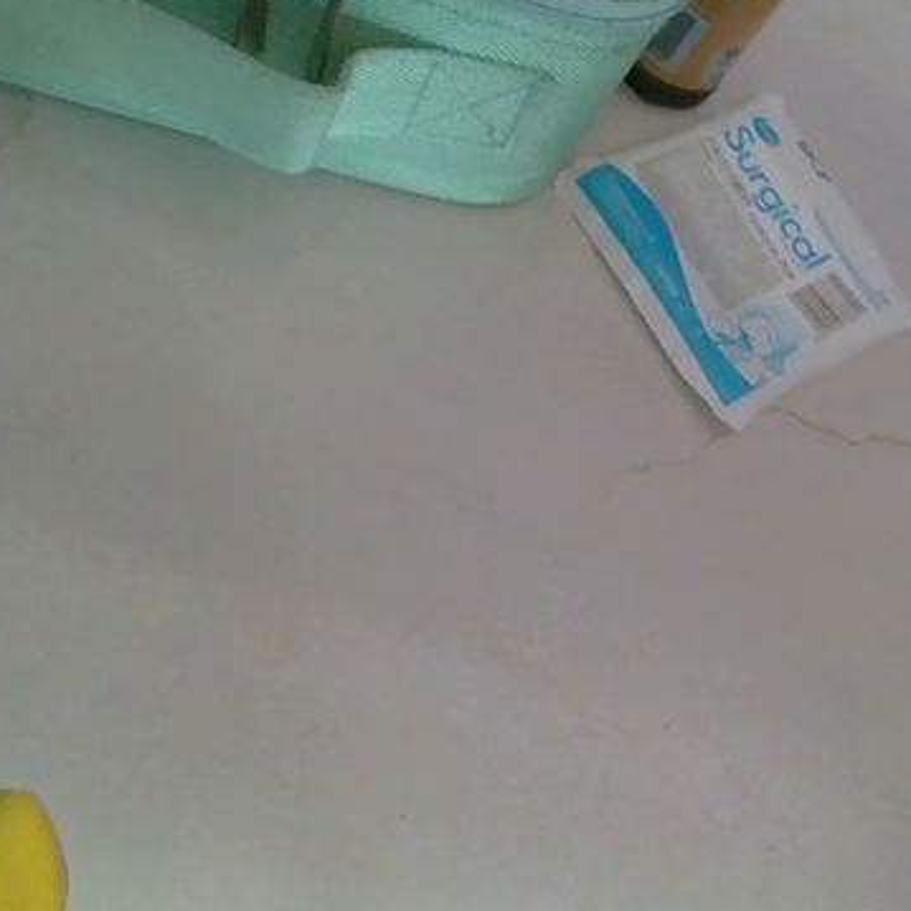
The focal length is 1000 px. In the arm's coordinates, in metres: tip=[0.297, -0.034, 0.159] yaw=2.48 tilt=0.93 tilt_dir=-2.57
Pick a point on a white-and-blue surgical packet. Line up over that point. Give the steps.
White-and-blue surgical packet: at (742, 257)
Going straight down, the gripper lands at: (285, 875)
Error right in the image ~ 0.127 m
Error up in the image ~ 0.187 m
Image right, in the arm's axes = (cos(yaw), sin(yaw)) = (cos(2.48), sin(2.48)) = (-0.789, 0.614)
Image up, in the arm's axes = (-sin(yaw), cos(yaw)) = (-0.614, -0.789)
Move = error right * image right + error up * image up = 0.127 * (-0.789, 0.614) + 0.187 * (-0.614, -0.789) = (-0.215, -0.070) m
Goal = tip + move = (0.297, -0.034) + (-0.215, -0.070) = (0.082, -0.104) m
Distance to move = sqrt((-0.215)**2 + (-0.070)**2) = 0.226 m
Lined up before moving (within 0.02 m)? 0.226 >= 0.02, so no
